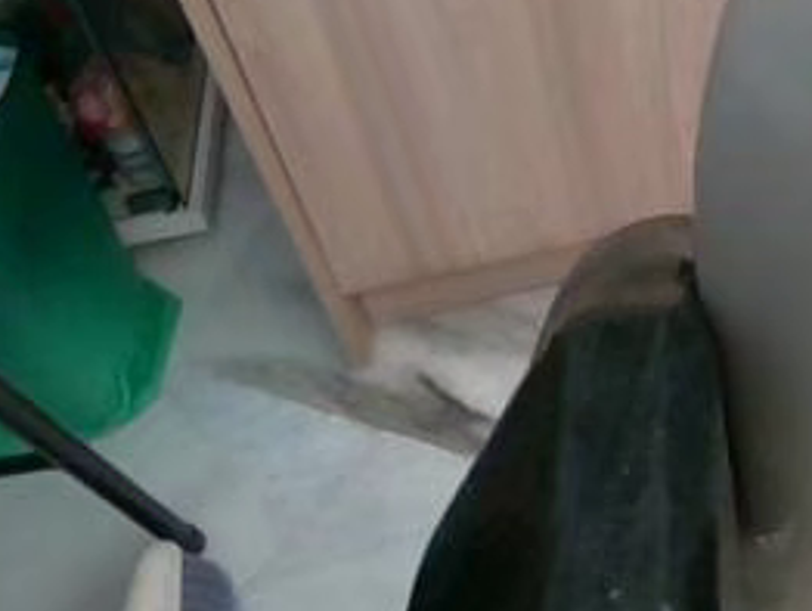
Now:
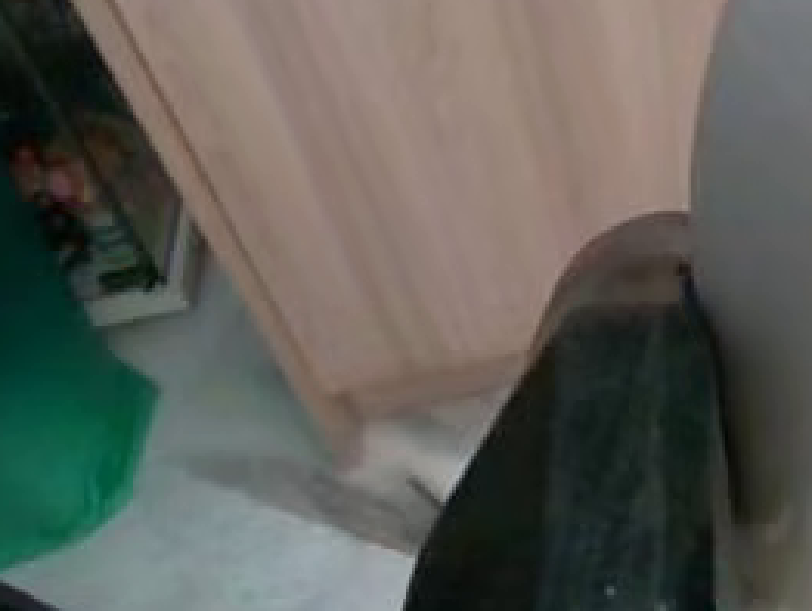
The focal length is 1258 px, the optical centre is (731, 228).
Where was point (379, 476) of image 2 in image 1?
[391, 374]
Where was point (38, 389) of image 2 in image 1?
[77, 287]
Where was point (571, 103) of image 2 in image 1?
[575, 13]
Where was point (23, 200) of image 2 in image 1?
[59, 122]
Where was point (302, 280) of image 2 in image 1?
[326, 180]
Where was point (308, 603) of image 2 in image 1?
[328, 483]
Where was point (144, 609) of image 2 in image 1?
[175, 490]
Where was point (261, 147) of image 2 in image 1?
[295, 48]
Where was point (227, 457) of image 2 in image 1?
[249, 359]
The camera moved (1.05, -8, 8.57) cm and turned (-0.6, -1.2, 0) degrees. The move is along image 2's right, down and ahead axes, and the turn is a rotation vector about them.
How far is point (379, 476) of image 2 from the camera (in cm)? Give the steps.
Match in image 1: (391, 374)
Lens distortion: small
Corrected for the turn = (391, 374) rotated by (0.6, 1.2, 0) degrees = (419, 360)
Parallax in y = 360 − 476 = -116 px
Pixels from centre = 360 − 228 = 132 px
Depth = (focal length × move down − pixels from centre × move ahead) ÷ parallax = (1258 × (-8) − 132 × 8.57) ÷ (-116) = (-10064 − 1131.24) ÷ (-116) = -11195.24 ÷ (-116) = 96.5 cm
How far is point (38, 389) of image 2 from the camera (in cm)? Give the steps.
Match in image 1: (77, 287)
Lens distortion: small
Corrected for the turn = (77, 287) rotated by (0.6, 1.2, 0) degrees = (110, 273)
Parallax in y = 273 − 389 = -116 px
Pixels from centre = 273 − 228 = 45 px
Depth = (focal length × move down − pixels from centre × move ahead) ÷ parallax = (1258 × (-8) − 45 × 8.57) ÷ (-116) = (-10064 − 385.65) ÷ (-116) = -10449.65 ÷ (-116) = 90.1 cm
